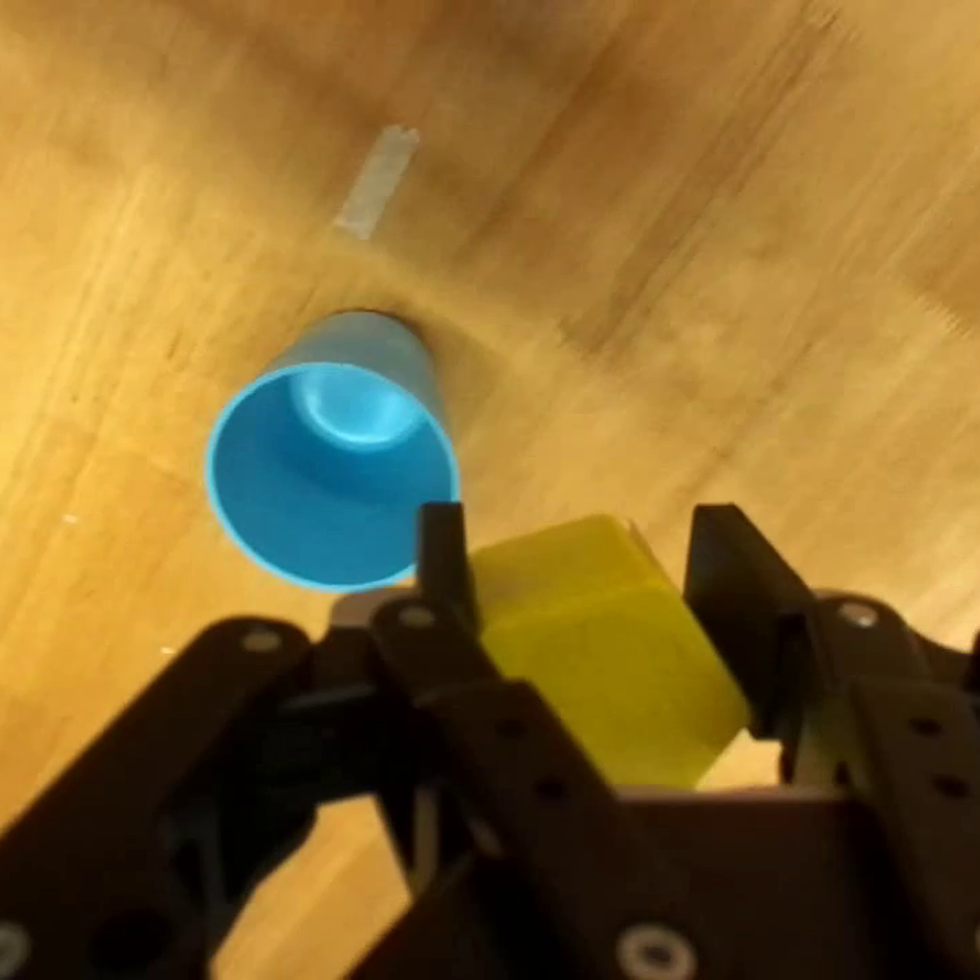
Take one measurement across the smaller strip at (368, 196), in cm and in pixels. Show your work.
Actual size ≈ 4.1 cm
Edges: (349, 235), (405, 127)
Size in the image = √((405 - 349)² + (235 - 127)²) = 122 px
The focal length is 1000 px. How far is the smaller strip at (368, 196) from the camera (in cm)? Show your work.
Distance from the camera = focal length · actual size / size in the image = 1000 · 4.1 / 122 = 33.6 cm
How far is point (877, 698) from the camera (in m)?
0.100
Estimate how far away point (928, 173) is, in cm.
33.0
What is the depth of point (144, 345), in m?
0.380
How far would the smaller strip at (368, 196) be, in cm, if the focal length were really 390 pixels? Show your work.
Distance from the camera = focal length · actual size / size in the image = 390 · 4.1 / 122 = 13.1 cm
